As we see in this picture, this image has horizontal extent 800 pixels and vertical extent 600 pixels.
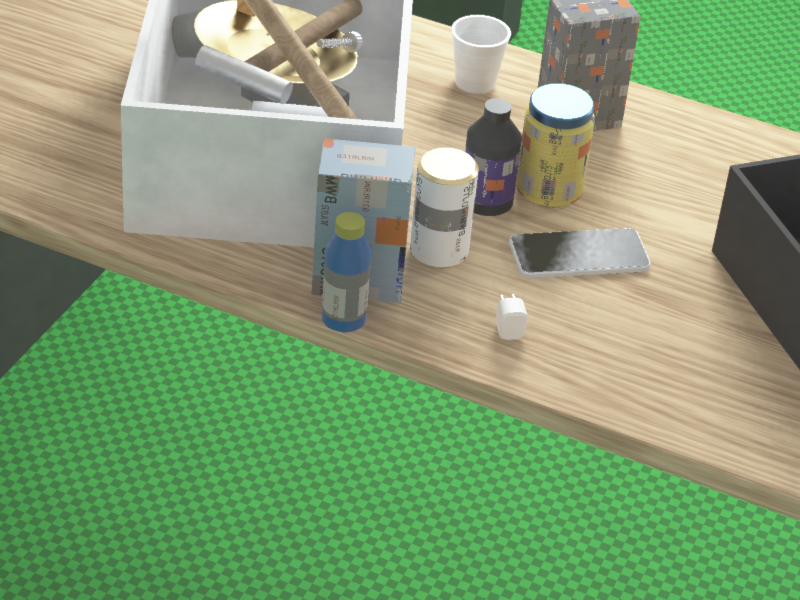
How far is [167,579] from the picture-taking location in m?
2.667

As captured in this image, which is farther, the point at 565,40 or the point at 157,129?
the point at 565,40

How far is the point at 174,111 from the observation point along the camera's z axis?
2.103 metres

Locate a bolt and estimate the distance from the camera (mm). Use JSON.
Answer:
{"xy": [344, 42], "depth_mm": 2313}

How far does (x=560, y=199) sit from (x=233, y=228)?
1.250 feet

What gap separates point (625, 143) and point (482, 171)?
0.826 ft

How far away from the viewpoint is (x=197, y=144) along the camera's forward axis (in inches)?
83.82

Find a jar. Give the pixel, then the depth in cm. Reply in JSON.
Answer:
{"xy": [555, 145], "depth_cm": 223.6}

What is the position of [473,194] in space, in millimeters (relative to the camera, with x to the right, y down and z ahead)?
(80, -114, 2151)

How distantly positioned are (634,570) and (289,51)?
0.952m

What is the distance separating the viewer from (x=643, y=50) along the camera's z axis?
377.5 cm

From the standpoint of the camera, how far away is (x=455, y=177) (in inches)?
83.65

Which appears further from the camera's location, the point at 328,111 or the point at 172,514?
the point at 172,514

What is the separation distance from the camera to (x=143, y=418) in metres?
2.904

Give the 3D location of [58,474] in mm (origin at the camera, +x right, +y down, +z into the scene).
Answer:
(-482, 246, 2804)

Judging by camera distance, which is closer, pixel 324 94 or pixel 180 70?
pixel 324 94

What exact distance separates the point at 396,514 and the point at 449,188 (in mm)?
790

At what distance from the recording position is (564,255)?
2219 millimetres

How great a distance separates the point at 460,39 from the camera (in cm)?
242.4
